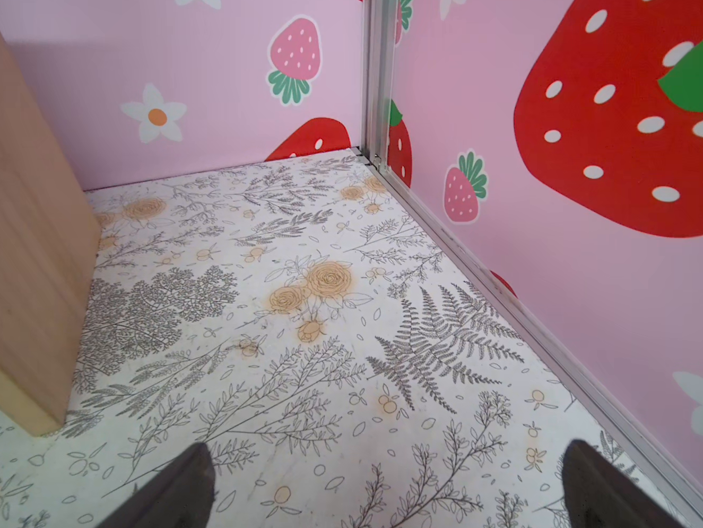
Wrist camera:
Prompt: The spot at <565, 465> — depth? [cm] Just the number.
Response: 9.0

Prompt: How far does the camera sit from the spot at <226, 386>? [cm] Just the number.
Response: 25.4

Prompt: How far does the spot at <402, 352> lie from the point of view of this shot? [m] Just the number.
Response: 0.271

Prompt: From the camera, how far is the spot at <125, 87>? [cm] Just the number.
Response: 42.0

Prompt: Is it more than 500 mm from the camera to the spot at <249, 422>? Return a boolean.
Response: False

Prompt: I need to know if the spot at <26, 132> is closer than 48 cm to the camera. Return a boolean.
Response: True

